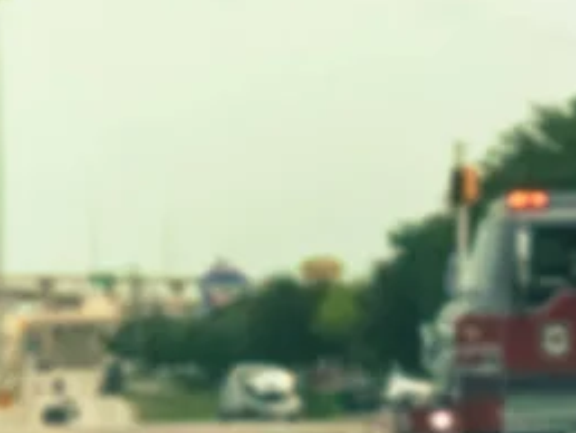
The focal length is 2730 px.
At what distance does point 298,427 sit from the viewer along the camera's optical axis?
177 feet

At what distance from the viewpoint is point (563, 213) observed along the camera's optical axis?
88.0 feet

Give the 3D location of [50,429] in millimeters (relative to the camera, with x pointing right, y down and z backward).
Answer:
(-4670, 4188, -53516)

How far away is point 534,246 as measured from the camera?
26937 millimetres

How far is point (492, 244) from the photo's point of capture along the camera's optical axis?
27.2m

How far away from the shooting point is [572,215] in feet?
88.0

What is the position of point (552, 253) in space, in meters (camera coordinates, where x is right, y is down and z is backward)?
(2.62, 0.36, -26.97)

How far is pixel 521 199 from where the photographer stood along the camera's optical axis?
2689 cm

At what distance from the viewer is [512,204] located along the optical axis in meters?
26.9

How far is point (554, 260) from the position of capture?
27.0 meters

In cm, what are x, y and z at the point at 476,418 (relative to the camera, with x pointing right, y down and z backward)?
(187, 200, -2702)

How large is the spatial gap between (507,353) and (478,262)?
1186 millimetres

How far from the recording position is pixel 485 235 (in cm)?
2761

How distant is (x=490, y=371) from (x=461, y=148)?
15264mm
